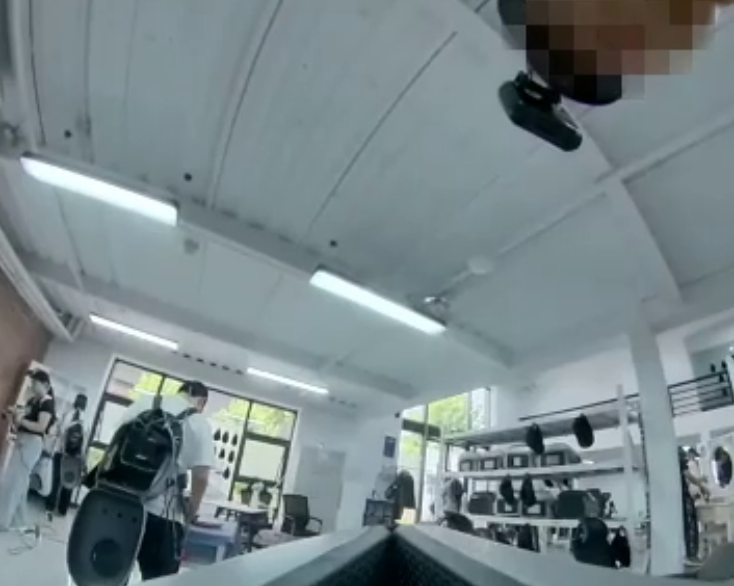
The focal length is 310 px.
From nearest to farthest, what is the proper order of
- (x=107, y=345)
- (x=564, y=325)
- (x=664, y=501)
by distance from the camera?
(x=664, y=501)
(x=564, y=325)
(x=107, y=345)

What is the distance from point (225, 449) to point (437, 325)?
460.6 cm

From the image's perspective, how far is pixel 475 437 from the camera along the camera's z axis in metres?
2.955

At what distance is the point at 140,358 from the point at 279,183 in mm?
4581

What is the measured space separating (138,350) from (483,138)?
585.7cm

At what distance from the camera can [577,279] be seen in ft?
7.707

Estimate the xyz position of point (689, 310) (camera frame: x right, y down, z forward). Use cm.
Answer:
(279.5, -1.4, 198.7)

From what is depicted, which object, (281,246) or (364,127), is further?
(281,246)

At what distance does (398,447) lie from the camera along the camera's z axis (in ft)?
19.241

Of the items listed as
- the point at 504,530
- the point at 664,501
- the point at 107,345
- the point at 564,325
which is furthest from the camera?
the point at 107,345

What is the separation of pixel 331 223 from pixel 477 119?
4.002 ft

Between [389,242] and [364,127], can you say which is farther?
[389,242]

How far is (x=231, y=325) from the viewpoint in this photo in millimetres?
3913

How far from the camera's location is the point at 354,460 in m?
5.408

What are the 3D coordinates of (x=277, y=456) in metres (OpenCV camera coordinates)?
(-1.717, 2.936, 5.198)

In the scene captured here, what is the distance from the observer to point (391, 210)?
2.208m

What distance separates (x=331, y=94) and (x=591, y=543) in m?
2.910

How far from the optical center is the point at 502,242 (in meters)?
2.225

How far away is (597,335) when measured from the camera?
264.2cm

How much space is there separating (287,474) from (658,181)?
6.180 meters

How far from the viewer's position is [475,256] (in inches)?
82.60

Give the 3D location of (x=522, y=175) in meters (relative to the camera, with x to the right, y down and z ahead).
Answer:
(0.916, -0.745, 1.786)

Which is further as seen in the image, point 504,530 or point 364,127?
point 504,530
